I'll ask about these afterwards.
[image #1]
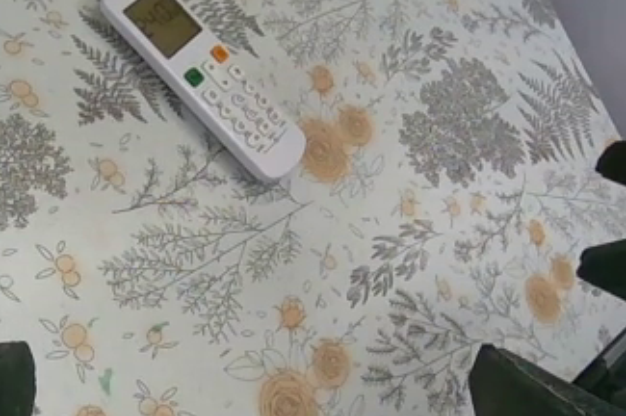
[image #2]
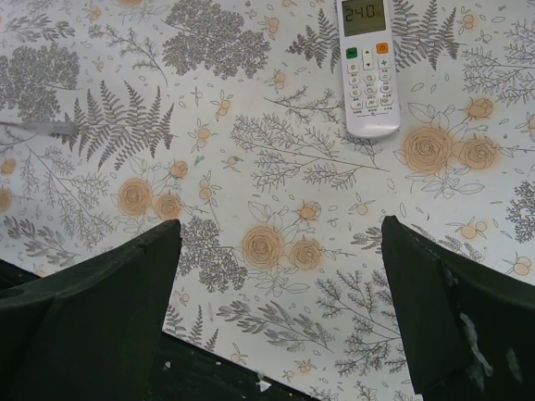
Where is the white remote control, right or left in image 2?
Right.
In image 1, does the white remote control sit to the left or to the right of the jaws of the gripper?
Left.
